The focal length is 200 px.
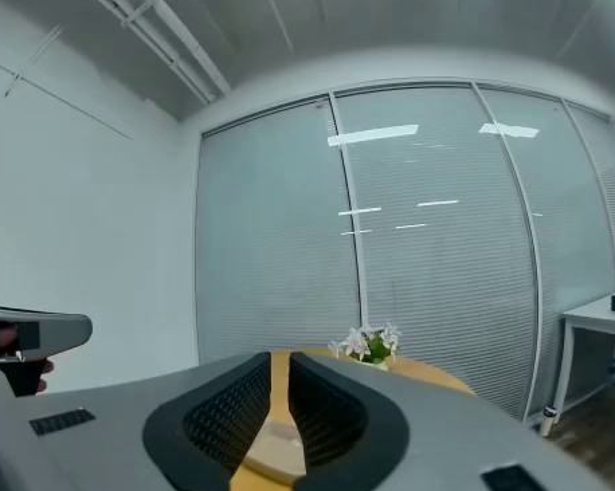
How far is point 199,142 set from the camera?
1.365 m

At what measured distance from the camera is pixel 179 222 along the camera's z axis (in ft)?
4.177

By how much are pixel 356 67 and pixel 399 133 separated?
66.6 centimetres

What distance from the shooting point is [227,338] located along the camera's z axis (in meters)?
1.106

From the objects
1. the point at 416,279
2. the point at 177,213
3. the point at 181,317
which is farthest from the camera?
the point at 177,213

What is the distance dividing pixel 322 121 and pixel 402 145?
52.0cm

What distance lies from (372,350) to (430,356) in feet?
1.959

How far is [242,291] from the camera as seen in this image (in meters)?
1.137

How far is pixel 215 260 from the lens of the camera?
1.199 meters

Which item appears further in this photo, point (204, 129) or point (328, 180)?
point (204, 129)

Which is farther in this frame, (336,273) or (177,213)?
(177,213)

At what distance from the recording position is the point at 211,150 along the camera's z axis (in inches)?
53.22

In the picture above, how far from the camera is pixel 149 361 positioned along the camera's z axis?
873mm

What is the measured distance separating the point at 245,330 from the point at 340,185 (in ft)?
3.301

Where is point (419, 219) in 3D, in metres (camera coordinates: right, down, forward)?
(0.600, -0.140, 1.031)

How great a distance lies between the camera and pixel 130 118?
0.934 metres

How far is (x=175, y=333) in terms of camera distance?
3.613ft

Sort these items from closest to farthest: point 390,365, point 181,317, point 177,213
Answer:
point 390,365 → point 181,317 → point 177,213

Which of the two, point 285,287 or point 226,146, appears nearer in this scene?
point 285,287

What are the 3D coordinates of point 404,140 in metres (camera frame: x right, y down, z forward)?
(0.594, -0.628, 1.108)

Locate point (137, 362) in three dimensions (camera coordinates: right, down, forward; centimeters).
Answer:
(-92.3, 65.7, 79.3)

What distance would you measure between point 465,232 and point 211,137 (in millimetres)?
1812

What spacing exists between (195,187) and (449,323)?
178.6 centimetres
